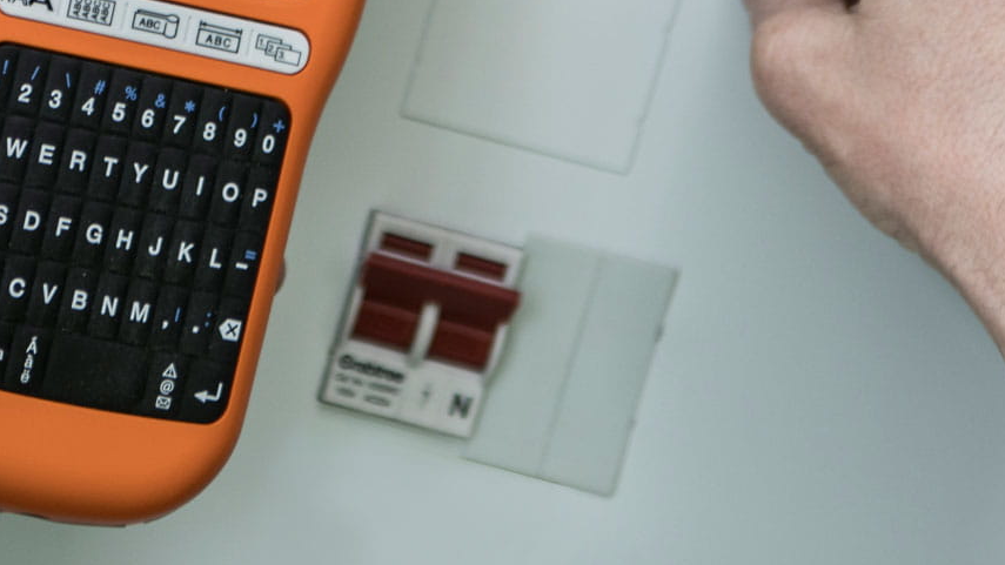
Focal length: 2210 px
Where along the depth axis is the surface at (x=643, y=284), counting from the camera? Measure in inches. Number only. 21.0
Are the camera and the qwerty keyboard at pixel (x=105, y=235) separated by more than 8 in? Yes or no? Yes
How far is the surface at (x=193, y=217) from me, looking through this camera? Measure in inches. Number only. 18.1
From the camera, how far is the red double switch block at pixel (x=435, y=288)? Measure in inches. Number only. 20.4
